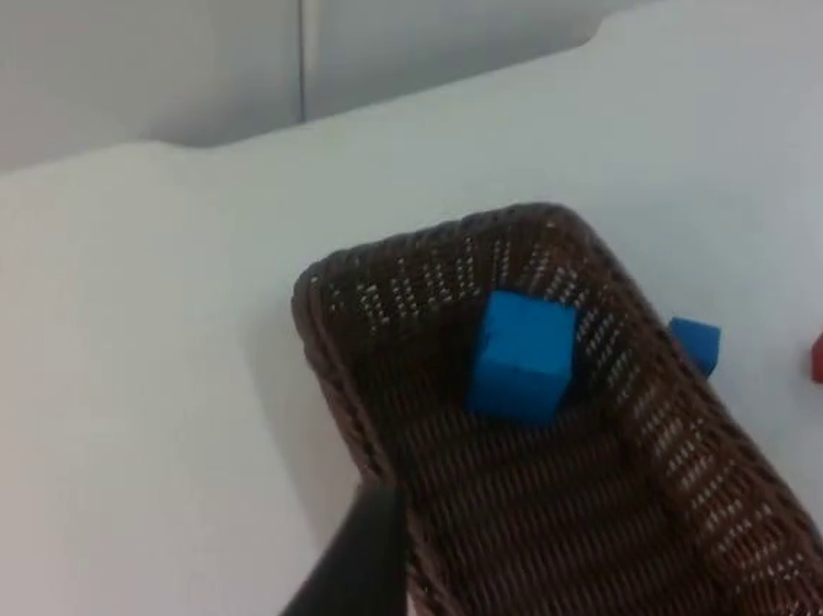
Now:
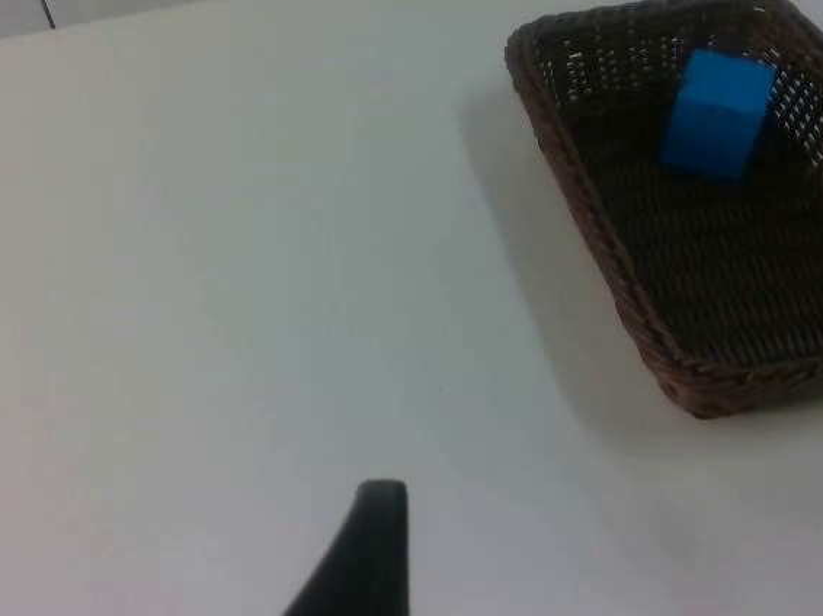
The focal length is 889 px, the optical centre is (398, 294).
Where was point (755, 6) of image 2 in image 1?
[548, 222]
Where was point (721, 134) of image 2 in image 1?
[529, 390]
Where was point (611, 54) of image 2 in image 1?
[406, 283]
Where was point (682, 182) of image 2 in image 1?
[492, 429]
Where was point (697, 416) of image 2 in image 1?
out of view
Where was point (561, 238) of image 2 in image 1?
hidden
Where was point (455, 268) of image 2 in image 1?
[255, 568]
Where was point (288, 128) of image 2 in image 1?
[41, 380]
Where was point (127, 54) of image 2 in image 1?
out of view
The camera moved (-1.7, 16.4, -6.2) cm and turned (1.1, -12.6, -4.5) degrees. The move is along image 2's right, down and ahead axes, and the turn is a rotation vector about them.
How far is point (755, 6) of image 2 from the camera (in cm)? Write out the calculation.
In image 1: (548, 222)
Lens distortion: small
Corrected for the turn = (548, 222) rotated by (-1.1, 12.6, 4.5) degrees = (765, 256)
Parallax in y = 256 - 6 = 250 px
Pixels from centre = 256 - 294 = -38 px
Depth = (focal length * move down - pixels from centre * move ahead) / parallax = (889 * 16.4 - (-38) * (-6.2)) / 250 = (14579.6 - 235.6) / 250 = 14344 / 250 = 57.4 cm
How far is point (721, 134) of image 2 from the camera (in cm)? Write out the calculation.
In image 1: (529, 390)
Lens distortion: small
Corrected for the turn = (529, 390) rotated by (-1.1, 12.6, 4.5) degrees = (730, 432)
Parallax in y = 432 - 134 = 298 px
Pixels from centre = 432 - 294 = 138 px
Depth = (focal length * move down - pixels from centre * move ahead) / parallax = (889 * 16.4 - 138 * (-6.2)) / 298 = (14579.6 - (-855.6)) / 298 = 15435.2 / 298 = 51.8 cm
